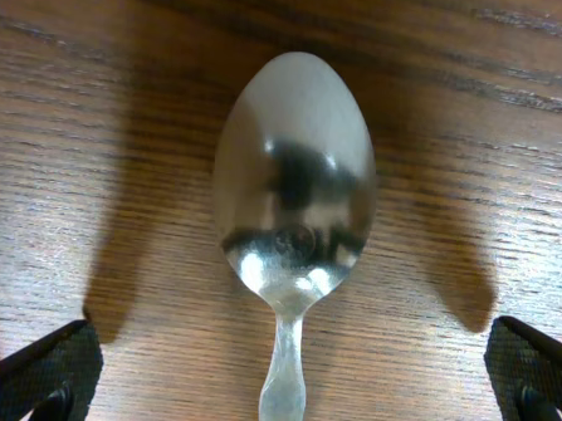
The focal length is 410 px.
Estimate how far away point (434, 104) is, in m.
0.072
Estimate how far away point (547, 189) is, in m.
0.081
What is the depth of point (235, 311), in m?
0.095
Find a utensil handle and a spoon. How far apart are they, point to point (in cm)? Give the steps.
Utensil handle: pixel (283, 400), depth: about 8.9 cm
Spoon: pixel (293, 161), depth: about 6.6 cm
Gap across the image: about 5.1 cm
Depth gap = 8.9 - 6.6 = 2.3 cm
Total distance = sqrt(gap across the image^2 + depth gap^2) = sqrt(5.1^2 + 2.3^2) = 5.6 cm
